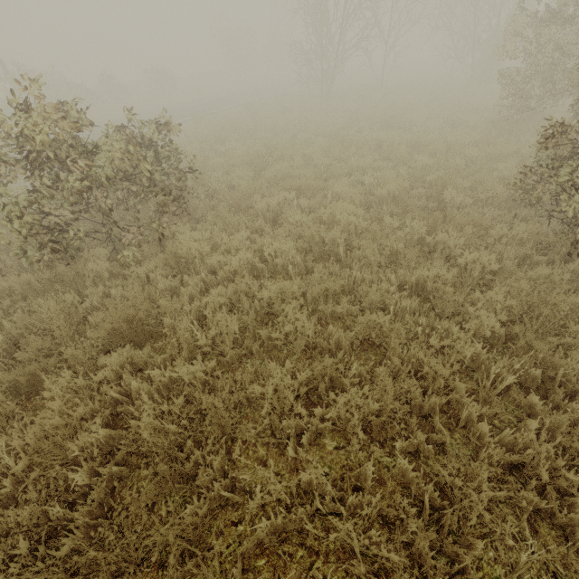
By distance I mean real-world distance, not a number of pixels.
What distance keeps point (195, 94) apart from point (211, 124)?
16860 millimetres

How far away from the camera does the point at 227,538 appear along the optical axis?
2.44 meters

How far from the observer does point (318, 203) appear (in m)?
6.85

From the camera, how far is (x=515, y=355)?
3318 millimetres

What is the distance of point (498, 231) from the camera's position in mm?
5207

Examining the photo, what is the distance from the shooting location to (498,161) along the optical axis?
8.20 meters

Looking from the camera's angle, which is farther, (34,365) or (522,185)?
(522,185)

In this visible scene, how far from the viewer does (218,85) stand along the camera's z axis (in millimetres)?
32438

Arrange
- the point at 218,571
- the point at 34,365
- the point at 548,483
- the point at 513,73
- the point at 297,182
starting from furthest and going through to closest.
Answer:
the point at 513,73 → the point at 297,182 → the point at 34,365 → the point at 548,483 → the point at 218,571

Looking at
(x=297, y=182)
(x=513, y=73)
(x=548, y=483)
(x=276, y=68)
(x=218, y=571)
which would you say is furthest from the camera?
(x=276, y=68)

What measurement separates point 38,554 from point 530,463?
4088 mm

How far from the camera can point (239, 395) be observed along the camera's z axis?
10.6 ft

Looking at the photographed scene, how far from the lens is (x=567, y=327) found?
3555 mm

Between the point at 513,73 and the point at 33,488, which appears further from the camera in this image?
the point at 513,73

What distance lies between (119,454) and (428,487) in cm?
287

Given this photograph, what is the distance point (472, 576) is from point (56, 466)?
364 centimetres

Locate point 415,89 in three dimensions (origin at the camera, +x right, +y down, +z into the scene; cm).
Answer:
(847, -1344, 1942)

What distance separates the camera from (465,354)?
10.3 feet

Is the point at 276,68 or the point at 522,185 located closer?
the point at 522,185

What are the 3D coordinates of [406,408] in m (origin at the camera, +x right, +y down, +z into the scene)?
(1.16, 1.17, 2.86)

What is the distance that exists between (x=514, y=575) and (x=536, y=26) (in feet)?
48.4
